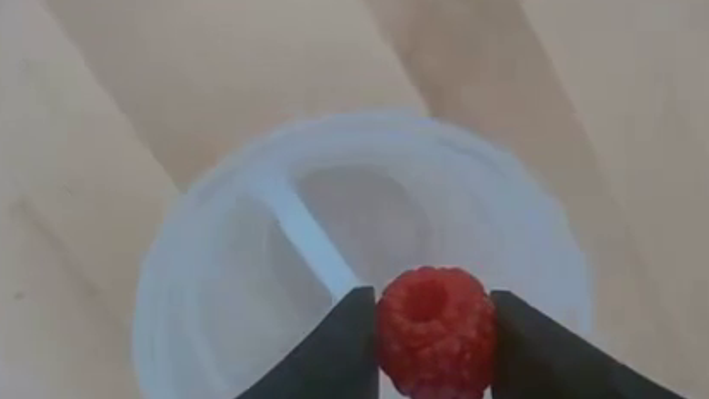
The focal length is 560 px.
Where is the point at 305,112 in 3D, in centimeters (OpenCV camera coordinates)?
(-1.7, -3.1, 20.2)

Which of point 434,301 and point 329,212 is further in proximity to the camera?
point 329,212

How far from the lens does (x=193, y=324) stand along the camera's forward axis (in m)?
0.211

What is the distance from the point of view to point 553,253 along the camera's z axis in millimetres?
215

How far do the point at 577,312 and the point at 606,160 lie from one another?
0.202 ft

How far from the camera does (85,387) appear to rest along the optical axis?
0.709 feet

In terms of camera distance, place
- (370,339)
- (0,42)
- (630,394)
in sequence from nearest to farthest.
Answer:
1. (630,394)
2. (370,339)
3. (0,42)

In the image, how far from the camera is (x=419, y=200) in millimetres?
209

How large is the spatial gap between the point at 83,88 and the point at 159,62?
0.089ft

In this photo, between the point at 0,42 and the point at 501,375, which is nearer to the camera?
the point at 501,375

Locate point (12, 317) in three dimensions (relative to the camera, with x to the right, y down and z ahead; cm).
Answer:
(-12.6, 4.4, 21.0)

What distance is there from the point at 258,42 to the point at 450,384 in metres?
0.146

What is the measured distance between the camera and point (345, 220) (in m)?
0.208

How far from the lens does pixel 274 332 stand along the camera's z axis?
0.214 meters

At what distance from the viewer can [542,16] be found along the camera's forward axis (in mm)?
200

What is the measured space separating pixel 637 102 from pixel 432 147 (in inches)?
3.14

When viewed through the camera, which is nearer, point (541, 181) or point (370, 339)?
point (370, 339)

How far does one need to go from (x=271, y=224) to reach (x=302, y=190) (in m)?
0.017

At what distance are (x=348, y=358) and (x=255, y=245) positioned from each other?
0.459 ft

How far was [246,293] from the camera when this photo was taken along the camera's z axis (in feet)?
0.693

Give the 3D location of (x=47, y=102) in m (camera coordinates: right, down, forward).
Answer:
(-0.104, -0.033, 0.198)

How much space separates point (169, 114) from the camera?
7.89 inches

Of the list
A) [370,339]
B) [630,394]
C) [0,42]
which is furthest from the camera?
[0,42]
